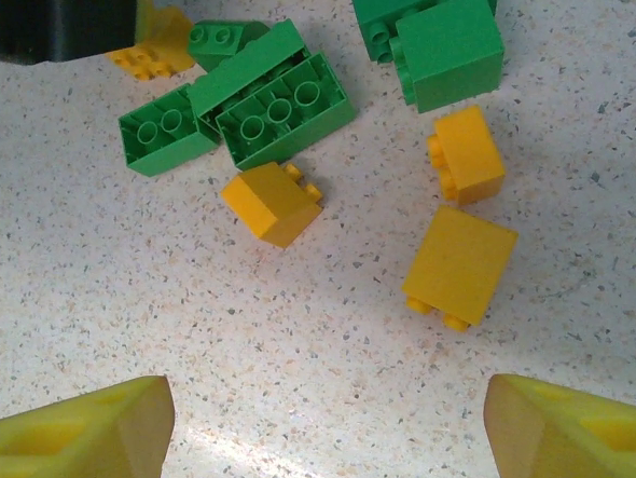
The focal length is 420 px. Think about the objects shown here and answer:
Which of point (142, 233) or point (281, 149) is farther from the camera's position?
point (142, 233)

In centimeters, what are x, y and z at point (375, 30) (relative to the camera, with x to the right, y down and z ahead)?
(2.6, -9.5, 19.3)

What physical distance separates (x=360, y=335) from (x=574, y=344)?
0.294 ft

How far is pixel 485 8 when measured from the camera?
17.5 cm

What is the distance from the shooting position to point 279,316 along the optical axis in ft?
0.697

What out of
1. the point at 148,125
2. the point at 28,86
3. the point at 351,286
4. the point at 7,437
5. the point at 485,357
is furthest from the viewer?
the point at 28,86

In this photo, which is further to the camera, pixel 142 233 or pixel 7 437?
pixel 142 233

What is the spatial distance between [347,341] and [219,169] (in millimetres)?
118

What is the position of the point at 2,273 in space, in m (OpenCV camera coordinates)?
(-0.208, 0.023, 0.277)

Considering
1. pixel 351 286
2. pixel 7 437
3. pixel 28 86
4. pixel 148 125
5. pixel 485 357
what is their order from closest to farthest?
pixel 7 437
pixel 485 357
pixel 351 286
pixel 148 125
pixel 28 86

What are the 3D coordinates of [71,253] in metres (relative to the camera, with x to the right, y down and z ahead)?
(-0.153, 0.009, 0.262)

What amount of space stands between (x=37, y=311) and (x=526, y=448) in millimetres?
284

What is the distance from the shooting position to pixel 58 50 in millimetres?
162

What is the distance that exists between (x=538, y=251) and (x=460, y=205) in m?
0.038

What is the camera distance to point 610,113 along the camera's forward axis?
182mm

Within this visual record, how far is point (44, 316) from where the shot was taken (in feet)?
0.852

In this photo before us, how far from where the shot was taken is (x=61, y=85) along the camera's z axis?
11.45 inches

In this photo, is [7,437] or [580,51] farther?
[580,51]

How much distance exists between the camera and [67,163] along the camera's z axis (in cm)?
27.6

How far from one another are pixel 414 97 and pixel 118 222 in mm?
184

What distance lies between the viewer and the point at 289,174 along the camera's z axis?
0.210 m

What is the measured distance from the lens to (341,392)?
0.197 m

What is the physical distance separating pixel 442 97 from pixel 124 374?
22.2cm
